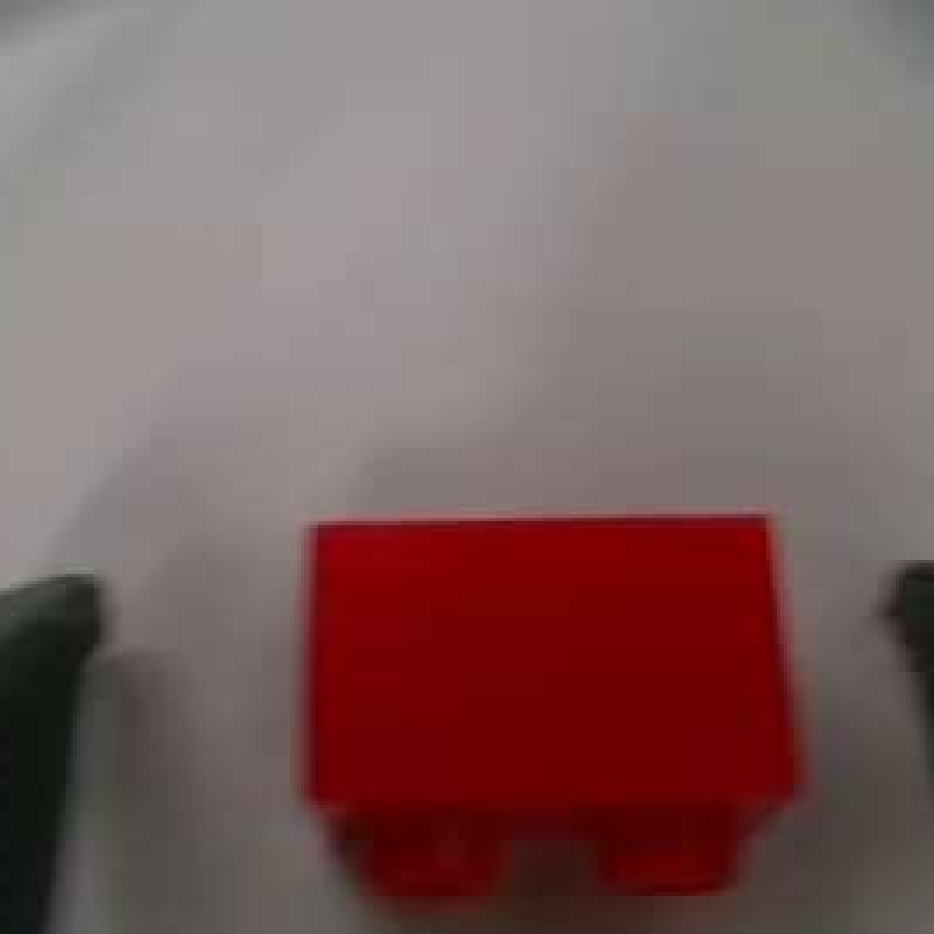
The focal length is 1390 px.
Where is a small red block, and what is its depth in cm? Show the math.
Position in the image: (547, 652)
Edge pixels: (304, 712), (790, 702)
Size in pixels = sqrt((790 - 304)**2 + (712 - 702)**2) = 486 px
Physical size ~ 3.1 cm
Distance = focal length * physical size / size in pixels = 1390 * 3.1 / 486 = 8.9 cm
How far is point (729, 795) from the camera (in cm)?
8.5
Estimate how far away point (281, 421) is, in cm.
11.8
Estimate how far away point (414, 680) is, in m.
0.089
